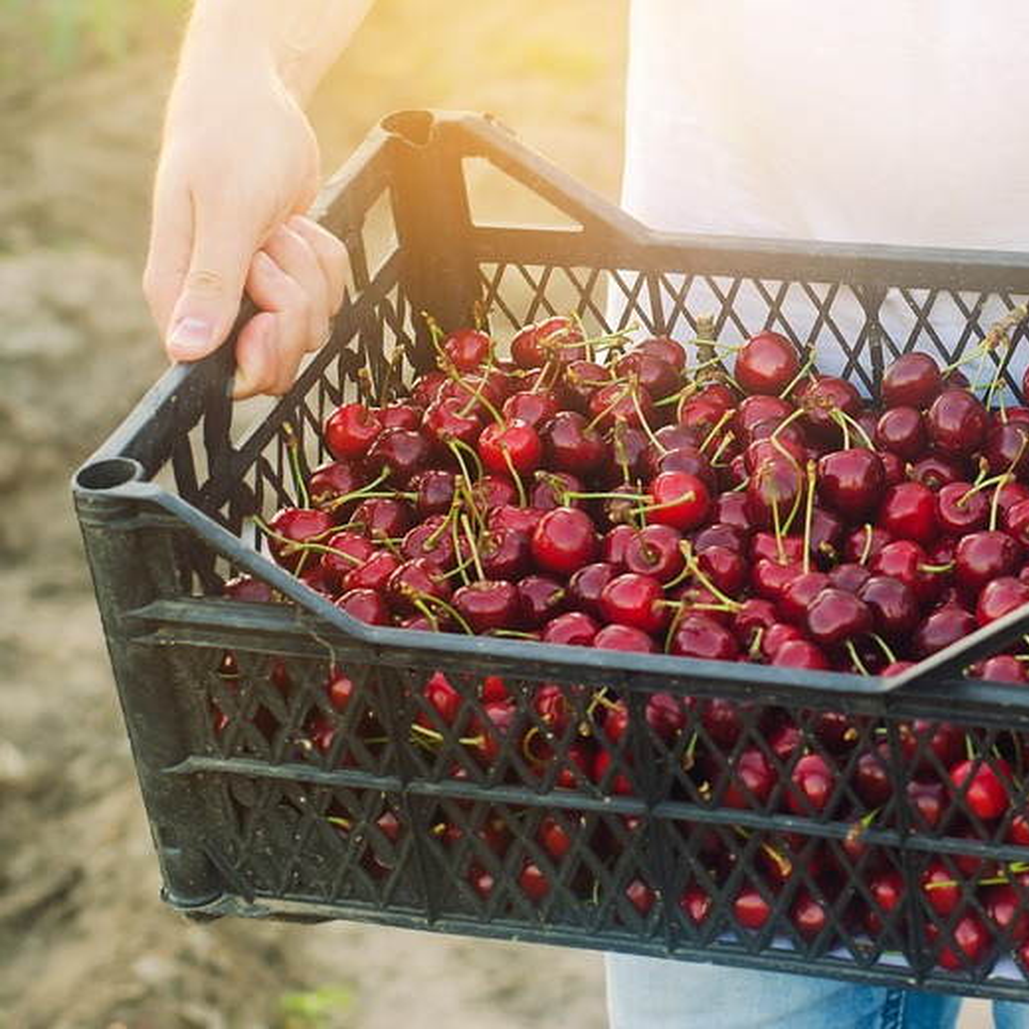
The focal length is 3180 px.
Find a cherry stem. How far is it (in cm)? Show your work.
Pixel: (808, 509)
Endpoints: (806, 572), (810, 462)
Size in the image = √((810 − 806)² + (572 − 462)²) = 110 px
Real size ≈ 4.5 cm
Distance from the camera = focal length × real size ÷ size in the image = 3180 × 4.5 ÷ 110 = 130.1 cm
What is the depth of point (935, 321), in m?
1.41
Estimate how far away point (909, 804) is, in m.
1.11
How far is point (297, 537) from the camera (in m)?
1.28
